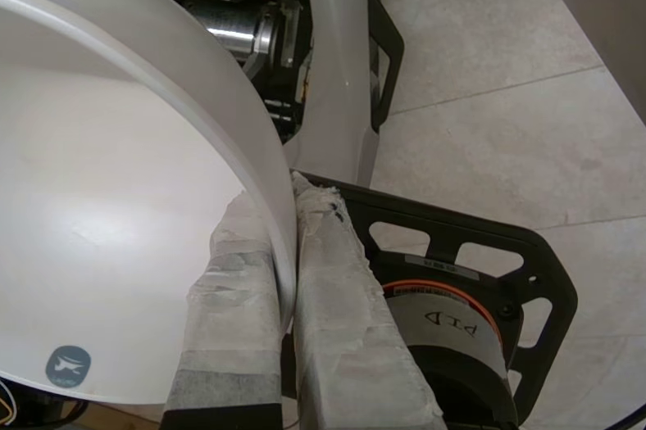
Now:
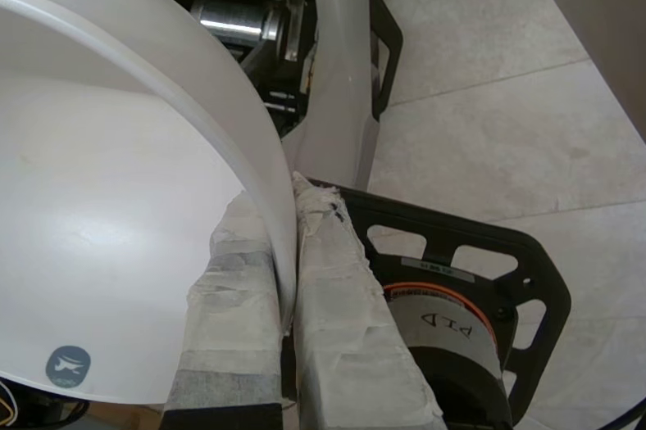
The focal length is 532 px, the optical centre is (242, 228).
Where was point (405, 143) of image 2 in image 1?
[406, 153]
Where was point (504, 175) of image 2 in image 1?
[511, 187]
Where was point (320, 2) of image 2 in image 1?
[315, 6]
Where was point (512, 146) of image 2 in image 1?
[519, 156]
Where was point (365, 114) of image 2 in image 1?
[363, 124]
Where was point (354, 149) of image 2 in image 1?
[352, 161]
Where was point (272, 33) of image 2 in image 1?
[265, 39]
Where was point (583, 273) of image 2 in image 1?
[593, 289]
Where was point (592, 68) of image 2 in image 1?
[605, 75]
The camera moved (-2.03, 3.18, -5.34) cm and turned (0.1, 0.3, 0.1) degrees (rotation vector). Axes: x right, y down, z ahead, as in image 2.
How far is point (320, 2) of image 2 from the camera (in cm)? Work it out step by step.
Same point in image 1: (315, 6)
Lens distortion: small
Without the rotation = (315, 6) rotated by (-0.1, -0.3, -0.1) degrees = (312, 7)
Parallax in x = 312 - 320 = -8 px, too small to triangulate
Estimated depth ≈ 87.0 cm
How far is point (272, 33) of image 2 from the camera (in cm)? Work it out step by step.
Same point in image 1: (265, 39)
Lens distortion: small
Without the rotation = (265, 39) rotated by (-0.1, -0.3, -0.1) degrees = (262, 40)
Parallax in x = 262 - 272 = -10 px
Pixels from centre = 262 - 242 = 20 px
Depth = (focal length × move right - pixels from centre × move ahead) / parallax = (532 × (-2.03) - 20 × (-5.34)) / (-10) = (-1079.96 - (-106.8)) / (-10) = -973.16 / (-10) = 97.3 cm
